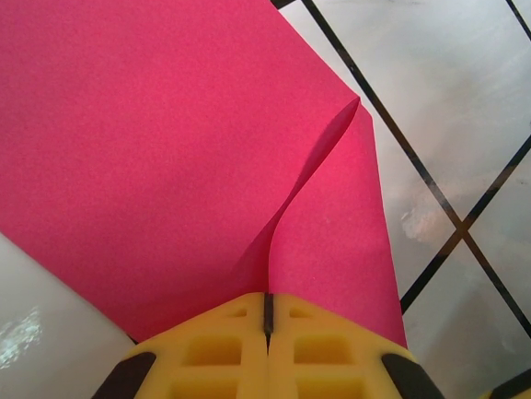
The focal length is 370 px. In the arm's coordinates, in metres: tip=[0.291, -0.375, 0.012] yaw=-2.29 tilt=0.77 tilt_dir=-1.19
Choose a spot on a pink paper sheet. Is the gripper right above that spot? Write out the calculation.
Pink paper sheet: pixel (164, 136)
Spot straight below the gripper: (263, 310)
Gap right in the image ~ -0.028 m
Gap up in the image ~ 0.044 m
Image right, in the arm's axes = (cos(yaw), sin(yaw)) = (cos(-2.29), sin(-2.29)) = (-0.659, -0.752)
Image up, in the arm's axes = (-sin(yaw), cos(yaw)) = (0.752, -0.659)
Move = gap right * image right + gap up * image up = -0.028 * (-0.659, -0.752) + 0.044 * (0.752, -0.659) = (0.052, -0.008) m
Goal = tip + move = (0.291, -0.375) + (0.052, -0.008) = (0.343, -0.383) m
Length of the move = sqrt(0.052**2 + (-0.008)**2) = 0.053 m
Lined up (within 0.02 m)? 0.053 >= 0.02, so no
